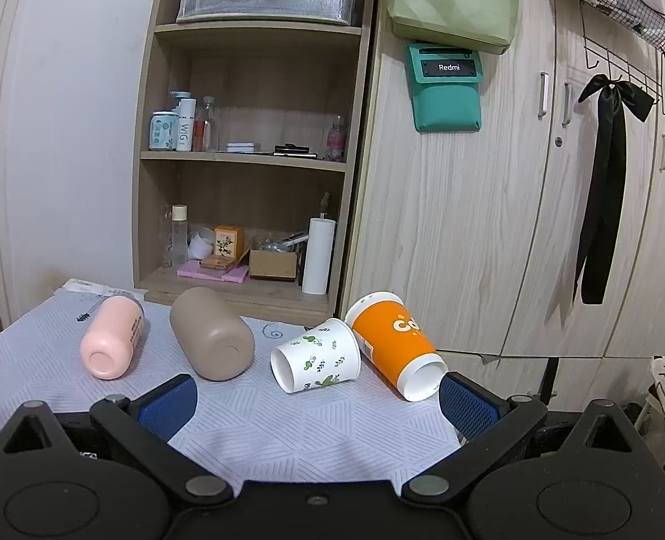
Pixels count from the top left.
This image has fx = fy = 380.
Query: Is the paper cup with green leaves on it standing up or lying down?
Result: It is lying on its side.
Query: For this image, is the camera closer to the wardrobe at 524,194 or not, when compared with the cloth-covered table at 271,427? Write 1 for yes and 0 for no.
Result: 0
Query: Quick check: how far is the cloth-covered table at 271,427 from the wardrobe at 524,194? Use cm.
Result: Roughly 65.7 cm
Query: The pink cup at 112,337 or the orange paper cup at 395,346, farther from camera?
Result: The orange paper cup
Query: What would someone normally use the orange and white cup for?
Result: It is normally used for holding a drink.
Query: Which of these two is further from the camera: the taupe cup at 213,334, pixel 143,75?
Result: Pixel 143,75
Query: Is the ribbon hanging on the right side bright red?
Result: No, the hanging ribbon is black.
